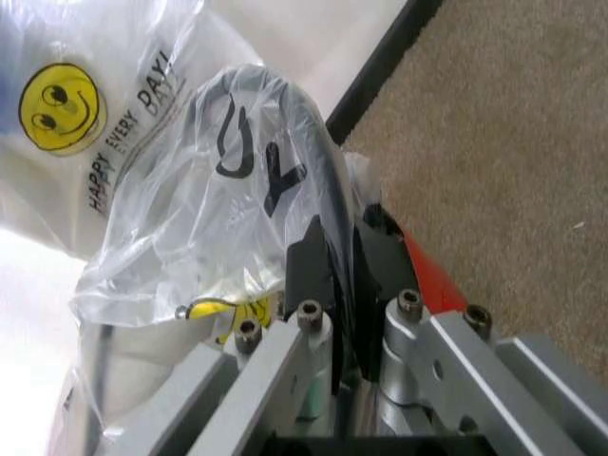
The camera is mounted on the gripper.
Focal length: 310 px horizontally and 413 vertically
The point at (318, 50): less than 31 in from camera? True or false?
True.
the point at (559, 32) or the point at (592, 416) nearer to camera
point at (592, 416)
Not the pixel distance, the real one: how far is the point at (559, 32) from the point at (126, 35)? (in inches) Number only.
18.4
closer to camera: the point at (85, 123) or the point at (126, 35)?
point at (126, 35)
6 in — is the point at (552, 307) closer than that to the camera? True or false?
False.
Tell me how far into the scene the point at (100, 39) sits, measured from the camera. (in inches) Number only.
11.0
